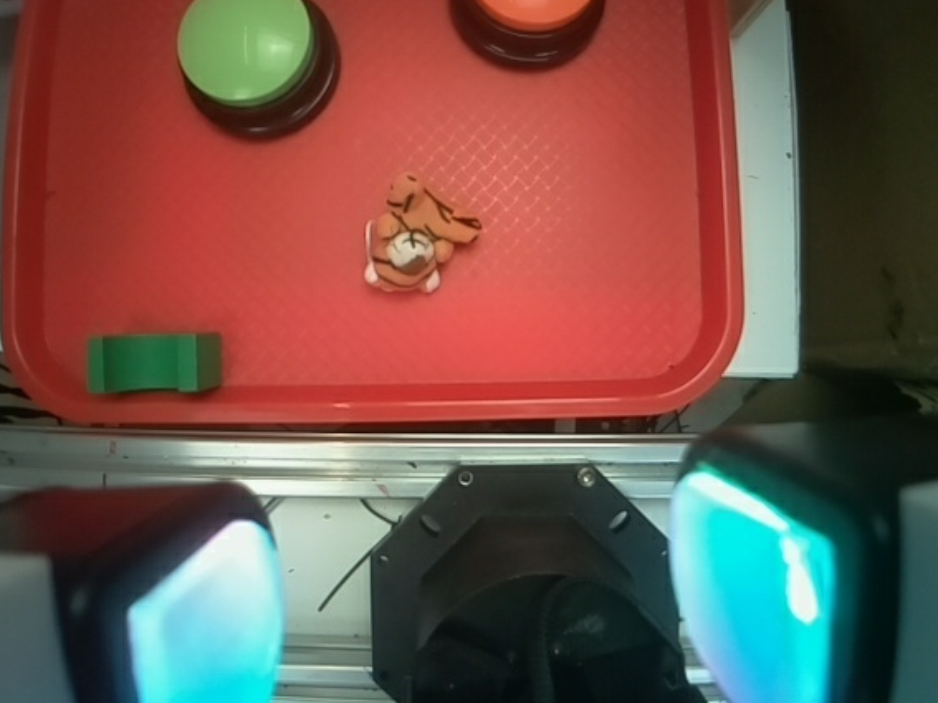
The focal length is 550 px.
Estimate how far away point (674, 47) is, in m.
0.31
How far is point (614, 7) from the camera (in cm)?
30.6
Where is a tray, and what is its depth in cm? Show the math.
Location: (705, 167)
Edge pixels: (7, 172), (737, 172)
Apparent size = 737 - 7 = 730 px
True size ≈ 40.5 cm
Depth = focal length * true size / apparent size = 550 * 40.5 / 730 = 30.5 cm
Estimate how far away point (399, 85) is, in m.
0.30
